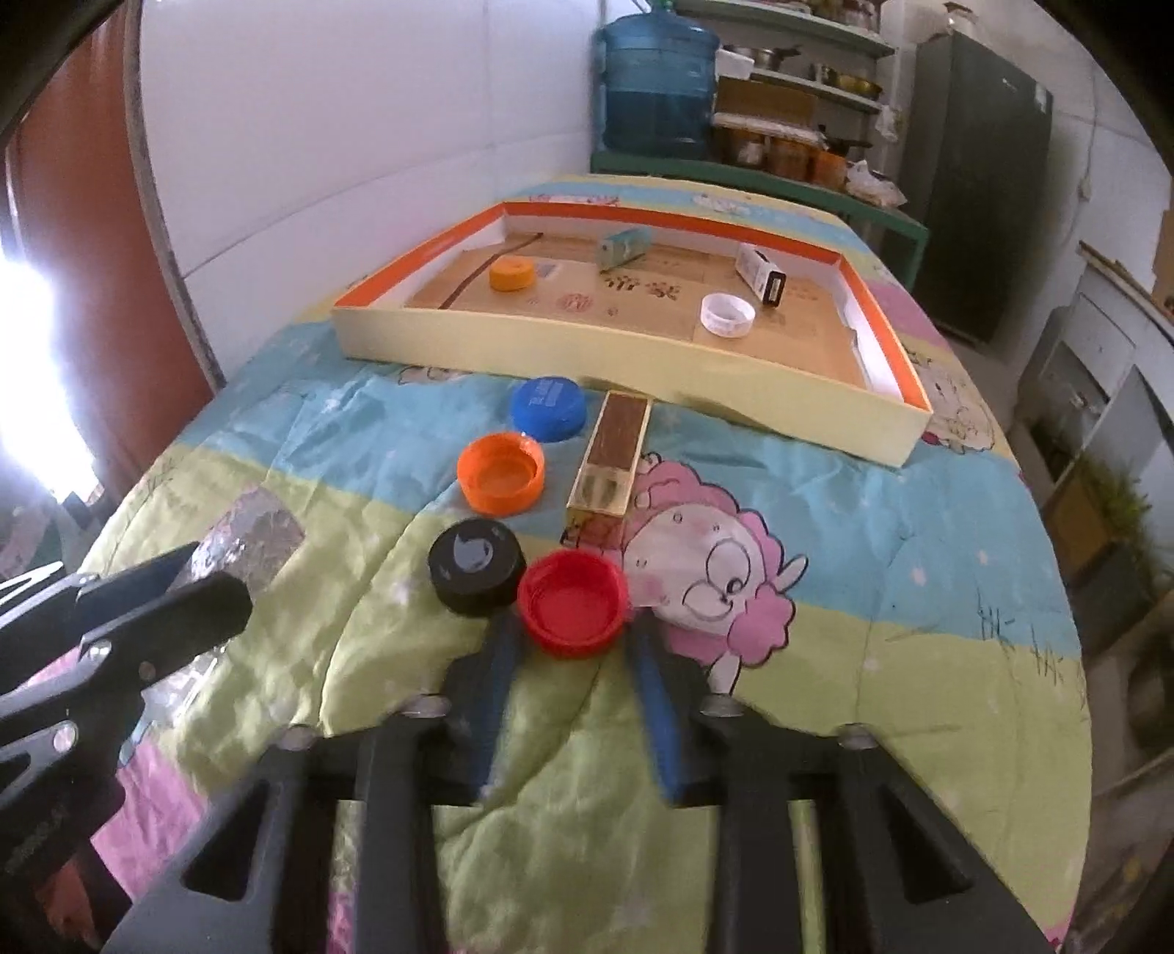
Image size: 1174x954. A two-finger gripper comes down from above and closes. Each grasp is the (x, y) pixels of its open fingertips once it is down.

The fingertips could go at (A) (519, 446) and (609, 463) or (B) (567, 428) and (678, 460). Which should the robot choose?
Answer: B

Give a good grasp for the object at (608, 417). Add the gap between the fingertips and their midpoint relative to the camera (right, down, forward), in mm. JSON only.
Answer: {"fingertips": [[558, 462], [668, 484]], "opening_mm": 40, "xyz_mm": [12, -10, 161]}

